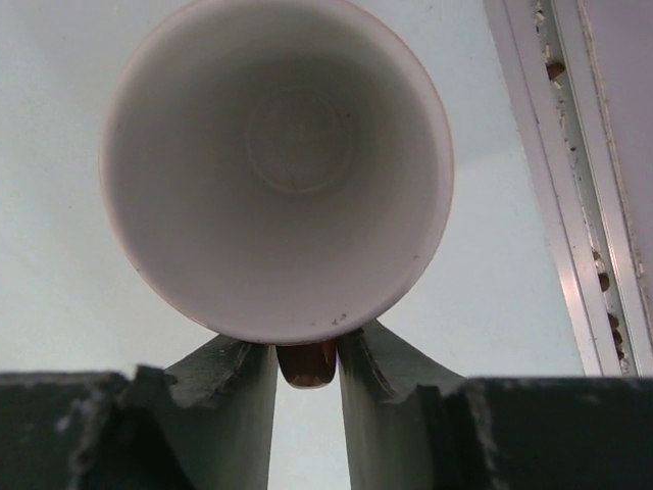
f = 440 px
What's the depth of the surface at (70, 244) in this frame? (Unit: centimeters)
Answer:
18.2
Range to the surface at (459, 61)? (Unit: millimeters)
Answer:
160
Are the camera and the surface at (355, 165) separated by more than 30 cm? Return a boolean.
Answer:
false
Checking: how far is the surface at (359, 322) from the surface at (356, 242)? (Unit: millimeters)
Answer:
21
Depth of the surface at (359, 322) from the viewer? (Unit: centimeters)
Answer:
8.7
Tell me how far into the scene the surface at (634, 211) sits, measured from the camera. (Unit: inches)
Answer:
7.3
